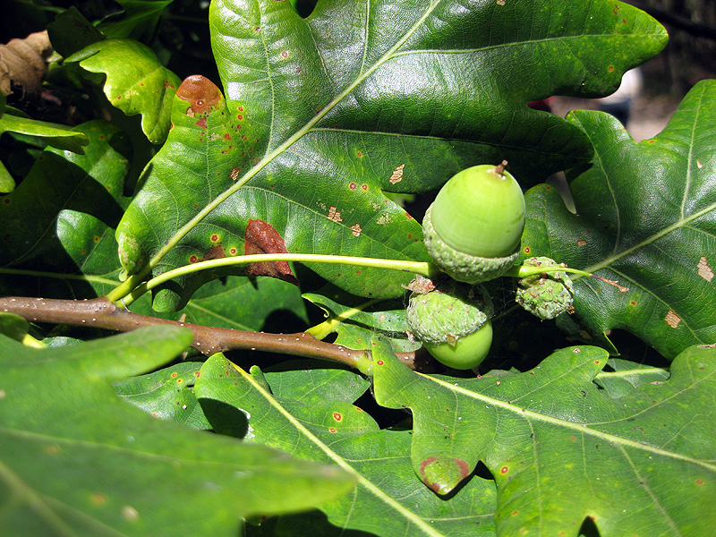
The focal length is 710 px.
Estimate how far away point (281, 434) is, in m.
0.143
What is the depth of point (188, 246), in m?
0.161
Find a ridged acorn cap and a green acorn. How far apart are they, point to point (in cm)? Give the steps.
Ridged acorn cap: at (463, 259), depth ~ 13.0 cm
Green acorn: at (476, 224), depth ~ 12.6 cm
Difference across the image ~ 0.7 cm
Depth difference = 13.0 - 12.6 = 0.4 cm
Distance = sqrt(difference across the image**2 + depth difference**2) = sqrt(0.7**2 + 0.4**2) = 0.8 cm
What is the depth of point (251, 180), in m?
0.160
